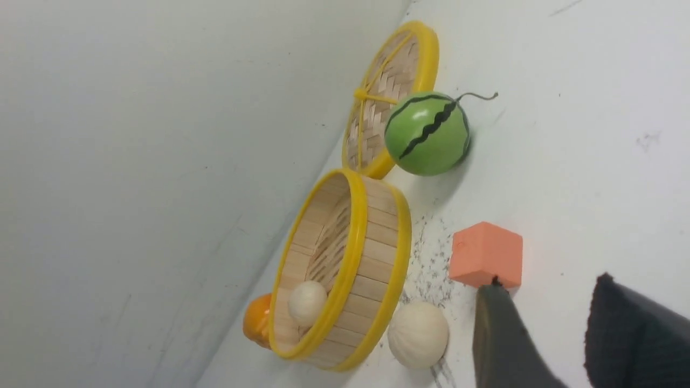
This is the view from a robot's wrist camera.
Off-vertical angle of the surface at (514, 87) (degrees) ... 90
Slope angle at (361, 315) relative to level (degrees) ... 87
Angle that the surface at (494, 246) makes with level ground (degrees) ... 89
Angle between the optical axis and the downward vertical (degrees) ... 70
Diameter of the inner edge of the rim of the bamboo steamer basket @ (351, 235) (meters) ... 0.210
